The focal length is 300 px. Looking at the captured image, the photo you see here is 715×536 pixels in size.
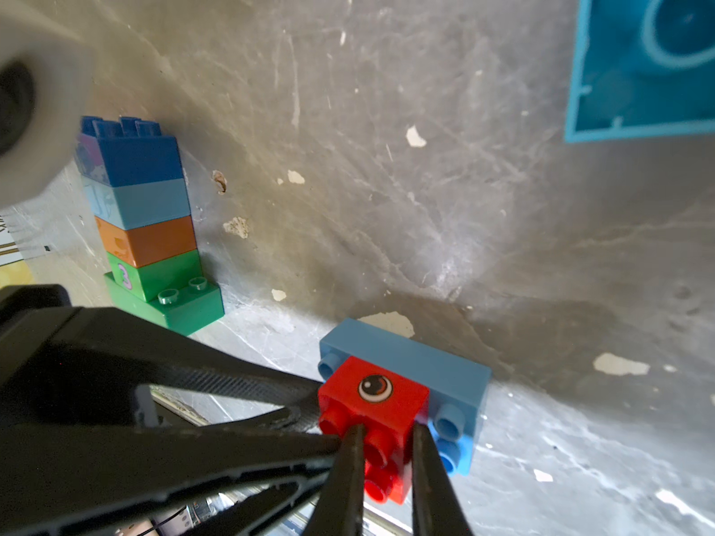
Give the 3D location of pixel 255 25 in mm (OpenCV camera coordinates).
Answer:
(-31, -70, 96)

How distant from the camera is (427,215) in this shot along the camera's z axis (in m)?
0.087

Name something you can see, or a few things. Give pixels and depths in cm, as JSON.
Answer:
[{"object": "red brick", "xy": [400, 404], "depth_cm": 8.8}]

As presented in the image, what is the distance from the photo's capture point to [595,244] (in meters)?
0.067

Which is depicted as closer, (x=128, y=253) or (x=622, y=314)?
(x=622, y=314)

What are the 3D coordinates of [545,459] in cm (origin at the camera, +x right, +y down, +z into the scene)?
(6.2, 5.9, 9.4)

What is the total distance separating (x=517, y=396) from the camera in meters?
0.092

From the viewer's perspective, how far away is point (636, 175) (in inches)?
2.33

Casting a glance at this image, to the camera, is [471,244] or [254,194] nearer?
[471,244]

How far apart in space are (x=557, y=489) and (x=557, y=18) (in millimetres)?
126

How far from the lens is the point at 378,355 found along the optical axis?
0.102 meters

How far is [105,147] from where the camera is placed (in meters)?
0.127

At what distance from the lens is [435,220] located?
8.6cm

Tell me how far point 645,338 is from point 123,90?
211 mm

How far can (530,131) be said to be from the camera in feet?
0.219

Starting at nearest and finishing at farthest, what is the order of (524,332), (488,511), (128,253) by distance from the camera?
(524,332)
(488,511)
(128,253)

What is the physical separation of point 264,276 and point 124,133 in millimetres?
80
